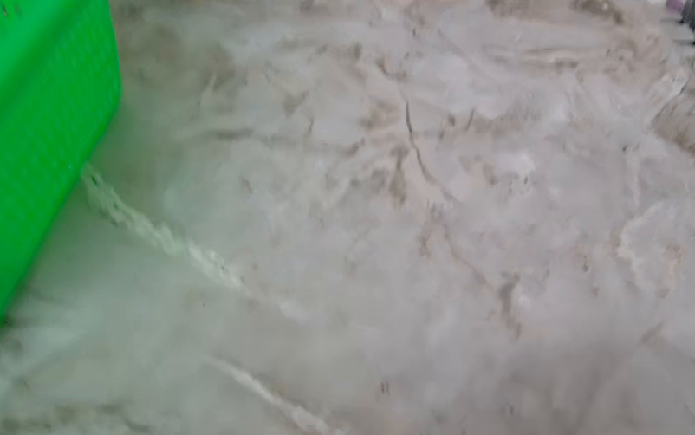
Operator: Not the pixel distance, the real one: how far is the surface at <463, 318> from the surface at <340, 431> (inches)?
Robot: ~2.8 inches.
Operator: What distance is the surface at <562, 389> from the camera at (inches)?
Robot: ~9.3 inches.
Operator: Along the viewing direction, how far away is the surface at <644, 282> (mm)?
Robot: ~264 millimetres.
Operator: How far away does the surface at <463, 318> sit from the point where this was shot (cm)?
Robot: ~26.5 centimetres.
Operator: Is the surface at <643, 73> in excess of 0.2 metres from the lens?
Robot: Yep.
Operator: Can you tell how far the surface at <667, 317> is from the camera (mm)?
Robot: ~250 millimetres.
